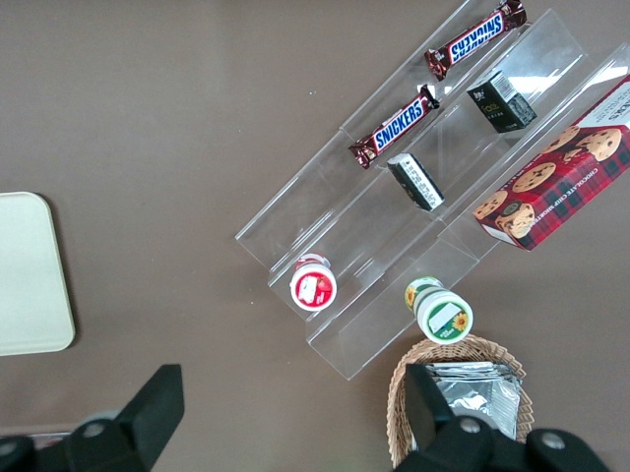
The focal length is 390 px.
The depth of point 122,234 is 59 cm.
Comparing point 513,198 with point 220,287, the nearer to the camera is point 513,198.
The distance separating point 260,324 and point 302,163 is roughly 26 cm.
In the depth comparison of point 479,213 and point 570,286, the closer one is point 479,213.
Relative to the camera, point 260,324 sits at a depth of 62 cm.
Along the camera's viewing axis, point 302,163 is 59 cm out.
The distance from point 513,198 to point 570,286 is 34 cm.
